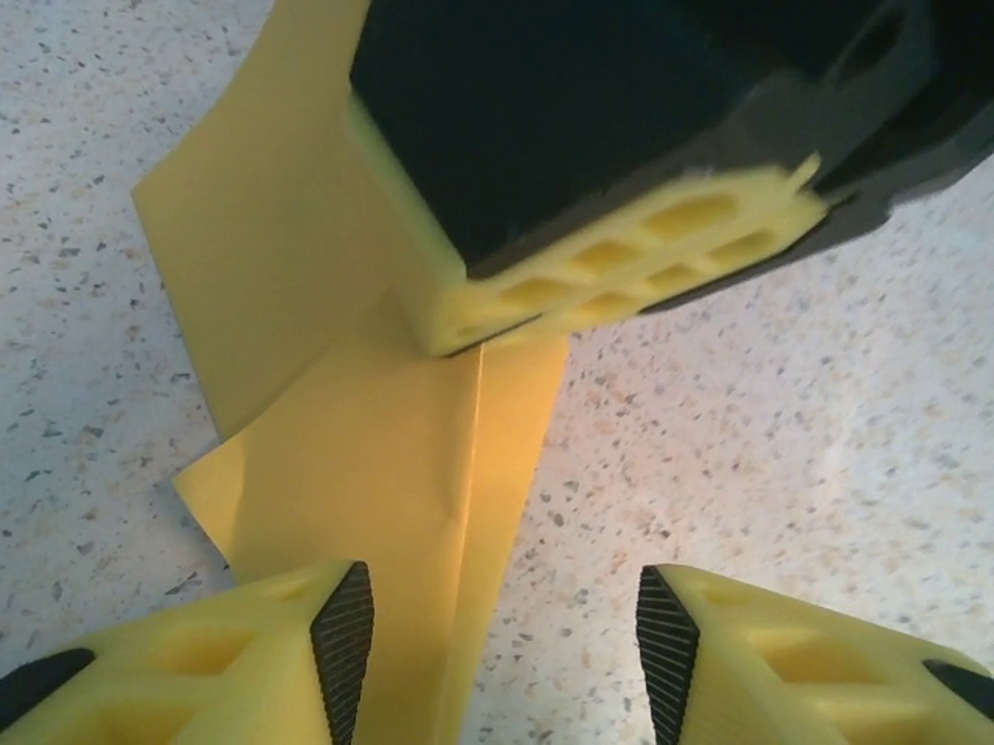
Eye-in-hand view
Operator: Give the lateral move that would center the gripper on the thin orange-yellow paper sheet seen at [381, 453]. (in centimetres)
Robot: left: 2.7 cm
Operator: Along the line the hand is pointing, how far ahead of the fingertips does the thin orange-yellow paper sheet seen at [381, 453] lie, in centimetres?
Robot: 4.1 cm
